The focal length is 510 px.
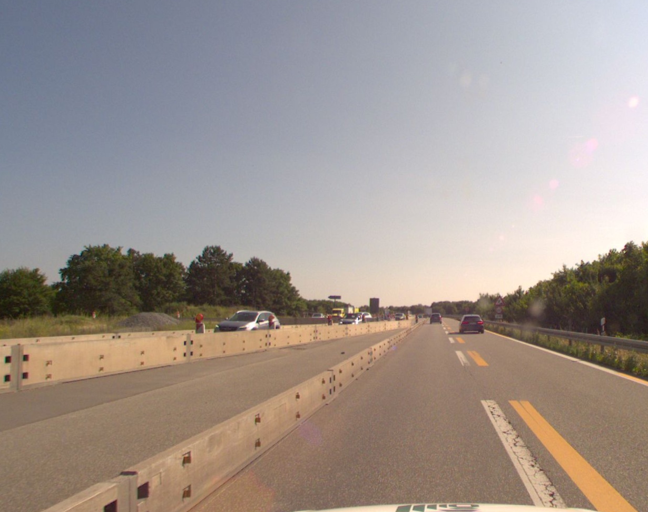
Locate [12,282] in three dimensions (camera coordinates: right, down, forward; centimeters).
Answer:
(-4610, 464, 9064)

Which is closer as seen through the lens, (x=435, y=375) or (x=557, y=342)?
(x=435, y=375)

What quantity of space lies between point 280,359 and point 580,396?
11162 millimetres

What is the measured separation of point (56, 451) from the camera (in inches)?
246

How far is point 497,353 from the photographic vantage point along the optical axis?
1790cm

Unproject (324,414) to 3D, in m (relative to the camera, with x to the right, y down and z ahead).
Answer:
(0.06, 2.33, 7.53)

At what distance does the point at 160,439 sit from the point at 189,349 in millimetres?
10412

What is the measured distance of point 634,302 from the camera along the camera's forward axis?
22595 mm

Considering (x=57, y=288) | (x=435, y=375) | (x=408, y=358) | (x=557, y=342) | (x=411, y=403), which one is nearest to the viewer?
(x=411, y=403)

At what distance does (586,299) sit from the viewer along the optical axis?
29.0 metres

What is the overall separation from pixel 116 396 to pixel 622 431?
8.72 meters

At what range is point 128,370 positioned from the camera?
46.1 feet

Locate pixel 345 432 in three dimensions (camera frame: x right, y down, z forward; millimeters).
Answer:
(309, 2199, 6355)

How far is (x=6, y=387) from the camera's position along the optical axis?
10823 mm

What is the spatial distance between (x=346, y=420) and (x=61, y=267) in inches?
3305

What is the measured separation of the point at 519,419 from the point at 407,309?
49.5m

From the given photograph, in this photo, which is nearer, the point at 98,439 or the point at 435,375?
the point at 98,439

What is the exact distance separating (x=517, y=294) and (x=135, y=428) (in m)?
63.1

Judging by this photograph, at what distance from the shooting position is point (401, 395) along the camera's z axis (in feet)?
29.5

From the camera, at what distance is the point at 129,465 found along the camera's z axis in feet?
11.8

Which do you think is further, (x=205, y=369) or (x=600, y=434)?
(x=205, y=369)

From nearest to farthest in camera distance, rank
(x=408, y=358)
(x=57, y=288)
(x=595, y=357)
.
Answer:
(x=595, y=357) < (x=408, y=358) < (x=57, y=288)

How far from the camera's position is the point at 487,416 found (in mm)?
6813
